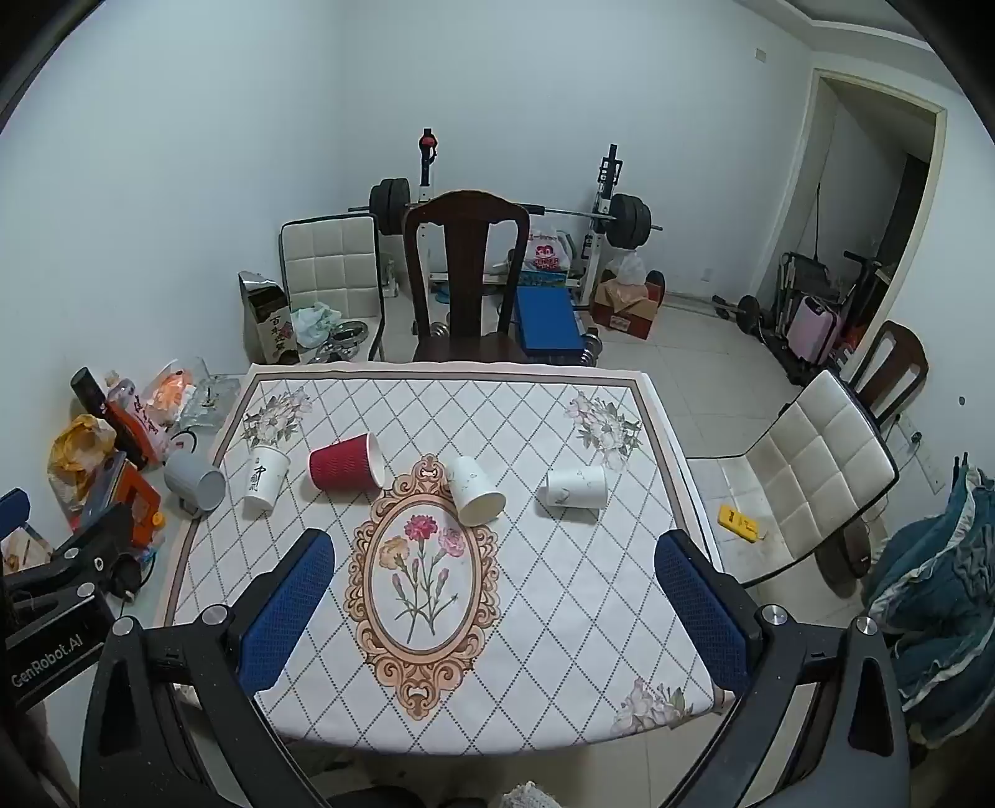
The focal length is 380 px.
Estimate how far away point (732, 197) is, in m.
1.94
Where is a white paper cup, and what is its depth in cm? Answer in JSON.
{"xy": [478, 500], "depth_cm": 52.0}
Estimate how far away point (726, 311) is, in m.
2.60
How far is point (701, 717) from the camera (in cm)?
37.0
